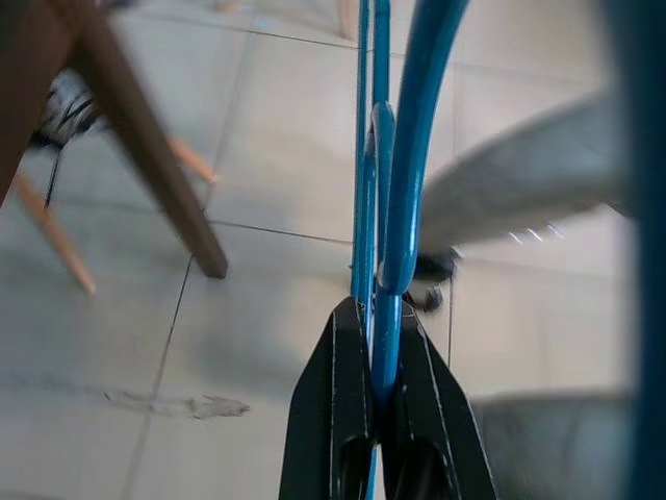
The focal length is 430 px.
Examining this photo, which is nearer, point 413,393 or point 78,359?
point 413,393

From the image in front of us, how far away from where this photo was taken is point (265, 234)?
93.6cm

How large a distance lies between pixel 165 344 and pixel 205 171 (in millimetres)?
391

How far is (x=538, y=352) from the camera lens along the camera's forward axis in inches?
34.36

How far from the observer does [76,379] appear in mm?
826

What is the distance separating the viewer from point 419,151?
0.06m

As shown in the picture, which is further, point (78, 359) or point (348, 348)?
point (78, 359)

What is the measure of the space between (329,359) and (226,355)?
0.83m

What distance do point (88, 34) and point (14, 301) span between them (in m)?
0.76

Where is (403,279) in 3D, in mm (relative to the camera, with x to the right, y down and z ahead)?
(11, 5, 72)

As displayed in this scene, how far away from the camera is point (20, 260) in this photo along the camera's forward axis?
0.88m

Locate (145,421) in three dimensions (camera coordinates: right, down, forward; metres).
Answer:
(-0.368, 0.334, 0.807)

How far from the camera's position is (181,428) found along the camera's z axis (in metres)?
0.81

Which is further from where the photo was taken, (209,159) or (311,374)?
(209,159)

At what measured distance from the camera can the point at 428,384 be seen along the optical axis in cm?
7.4

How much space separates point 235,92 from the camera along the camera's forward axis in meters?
1.05

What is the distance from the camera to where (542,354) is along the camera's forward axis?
87.2 cm

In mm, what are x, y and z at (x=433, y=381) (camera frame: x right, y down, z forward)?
(17, 24, 75)

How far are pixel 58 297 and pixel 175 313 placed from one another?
9.52 inches

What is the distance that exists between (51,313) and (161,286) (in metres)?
0.22

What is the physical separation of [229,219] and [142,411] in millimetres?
425
